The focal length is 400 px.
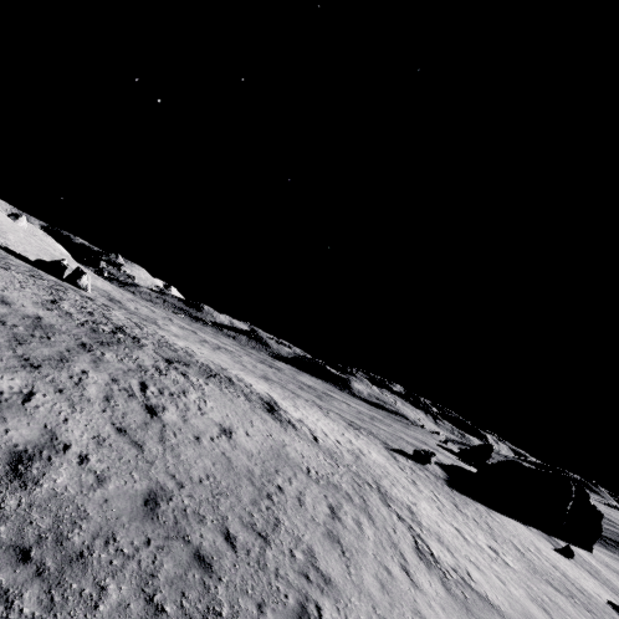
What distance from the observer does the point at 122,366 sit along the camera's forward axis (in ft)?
53.5

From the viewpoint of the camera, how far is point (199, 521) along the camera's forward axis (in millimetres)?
8962

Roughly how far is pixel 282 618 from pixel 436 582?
841 centimetres

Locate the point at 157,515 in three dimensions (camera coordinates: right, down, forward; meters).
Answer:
(-3.24, 4.44, 8.43)

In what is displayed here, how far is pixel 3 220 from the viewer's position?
6327 centimetres

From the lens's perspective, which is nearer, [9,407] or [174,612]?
[174,612]

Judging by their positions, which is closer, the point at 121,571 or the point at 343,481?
the point at 121,571

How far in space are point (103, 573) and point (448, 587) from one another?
1215cm

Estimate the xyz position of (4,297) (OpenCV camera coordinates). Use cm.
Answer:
(-1304, -41, 1755)

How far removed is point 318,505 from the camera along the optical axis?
1337cm

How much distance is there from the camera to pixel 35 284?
24654 mm

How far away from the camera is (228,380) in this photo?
82.2ft

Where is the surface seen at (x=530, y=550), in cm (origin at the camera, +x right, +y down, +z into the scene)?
(1673, 1830, 2873)

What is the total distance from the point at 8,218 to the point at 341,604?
85.3 metres

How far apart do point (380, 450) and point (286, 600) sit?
1016 inches

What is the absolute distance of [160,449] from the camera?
11.1 m

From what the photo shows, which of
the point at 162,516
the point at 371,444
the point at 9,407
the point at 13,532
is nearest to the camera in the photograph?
the point at 13,532

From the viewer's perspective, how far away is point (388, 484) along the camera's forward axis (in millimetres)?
22053

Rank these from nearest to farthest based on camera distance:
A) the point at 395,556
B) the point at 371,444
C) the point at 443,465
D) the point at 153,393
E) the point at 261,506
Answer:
the point at 261,506, the point at 395,556, the point at 153,393, the point at 371,444, the point at 443,465

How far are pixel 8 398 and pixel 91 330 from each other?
1076cm

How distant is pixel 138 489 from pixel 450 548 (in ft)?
49.4

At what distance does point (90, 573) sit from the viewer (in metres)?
6.36
